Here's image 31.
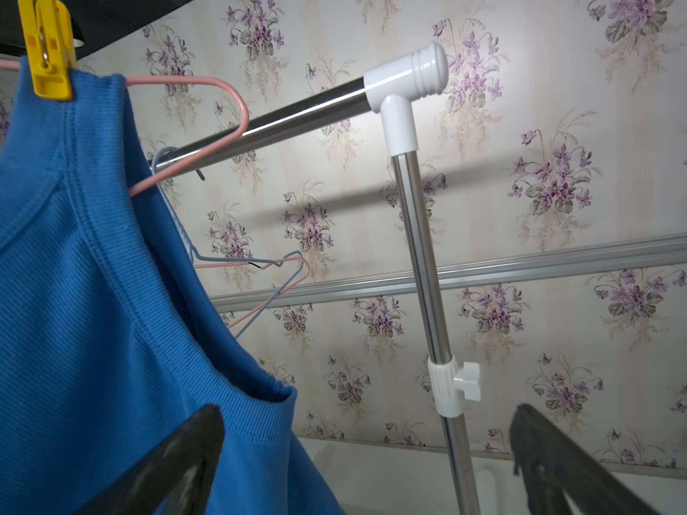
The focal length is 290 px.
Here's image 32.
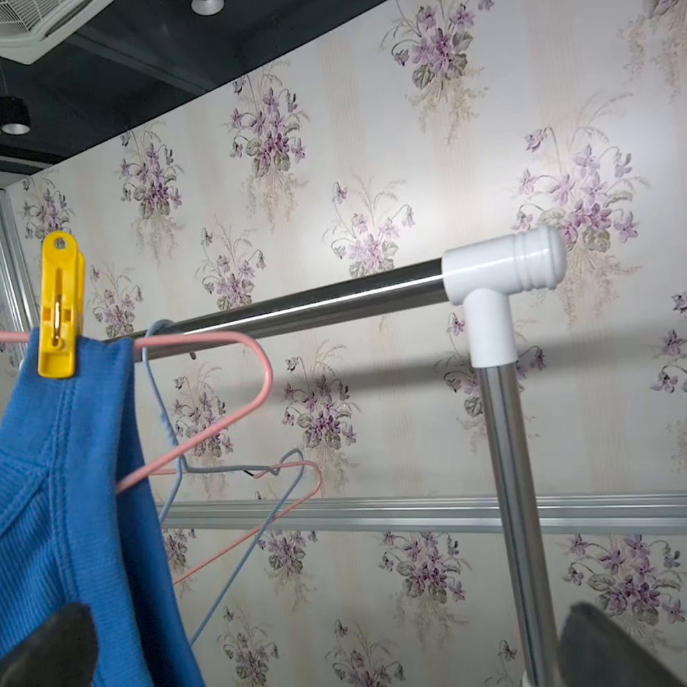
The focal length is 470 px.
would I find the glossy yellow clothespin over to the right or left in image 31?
Left.

